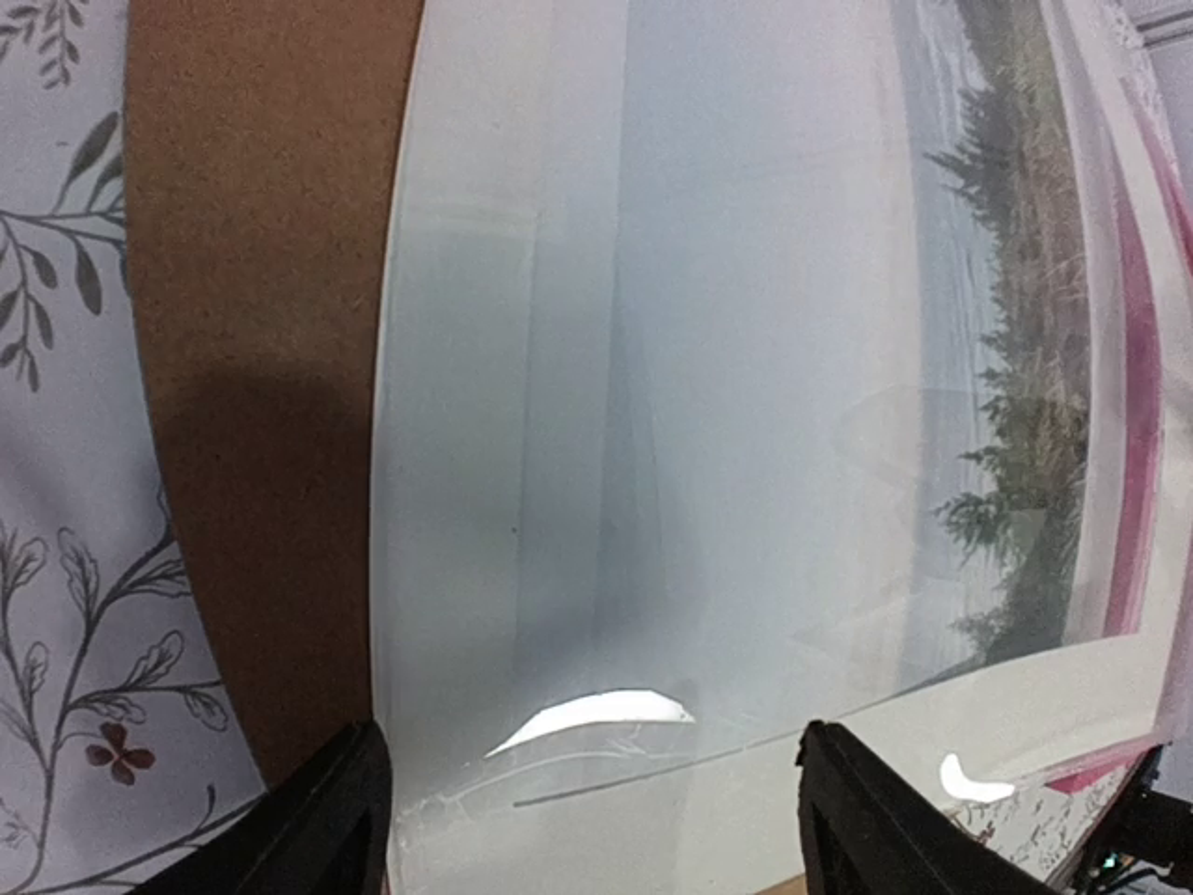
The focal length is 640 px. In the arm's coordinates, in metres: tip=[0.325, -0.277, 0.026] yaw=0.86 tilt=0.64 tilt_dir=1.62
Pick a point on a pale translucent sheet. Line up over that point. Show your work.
Pale translucent sheet: at (690, 312)
Going straight down, the gripper lands at: (542, 712)
Offset right in the image ~ 0.032 m
Offset up in the image ~ 0.076 m
Image right, in the arm's axes = (cos(yaw), sin(yaw)) = (cos(0.86), sin(0.86)) = (0.652, 0.758)
Image up, in the arm's axes = (-sin(yaw), cos(yaw)) = (-0.758, 0.652)
Move = offset right * image right + offset up * image up = 0.032 * (0.652, 0.758) + 0.076 * (-0.758, 0.652) = (-0.037, 0.074) m
Target = tip + move = (0.325, -0.277) + (-0.037, 0.074) = (0.288, -0.203) m
Distance to move = sqrt((-0.037)**2 + 0.074**2) = 0.083 m
Lined up before moving (within 0.02 m)? 0.083 >= 0.02, so no
